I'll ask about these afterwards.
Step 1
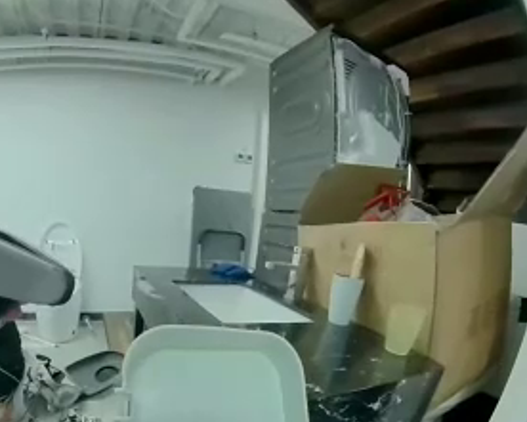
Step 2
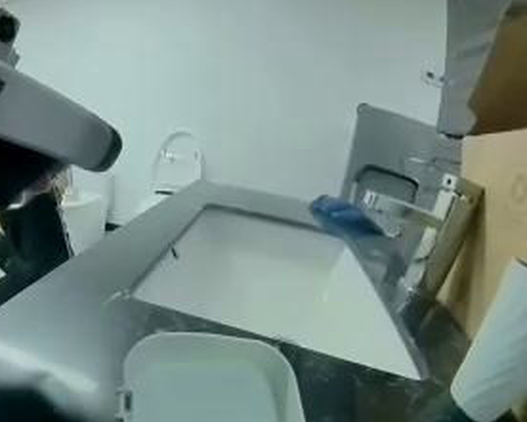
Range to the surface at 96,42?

about 226 cm

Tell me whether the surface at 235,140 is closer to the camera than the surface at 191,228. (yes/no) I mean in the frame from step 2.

no

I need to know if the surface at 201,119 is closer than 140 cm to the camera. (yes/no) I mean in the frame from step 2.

no

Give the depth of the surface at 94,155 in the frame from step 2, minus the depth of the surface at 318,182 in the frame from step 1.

-87 cm

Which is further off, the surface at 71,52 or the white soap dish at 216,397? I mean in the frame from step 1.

the surface at 71,52

